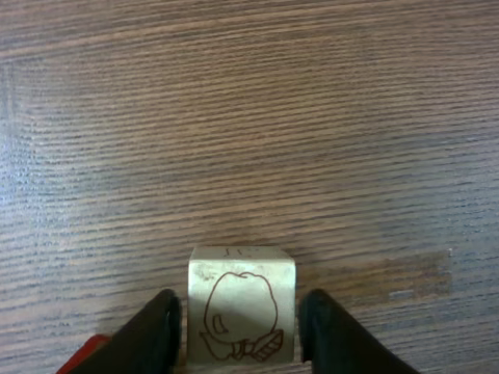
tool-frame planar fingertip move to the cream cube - Left 0.000 m and up 0.008 m.
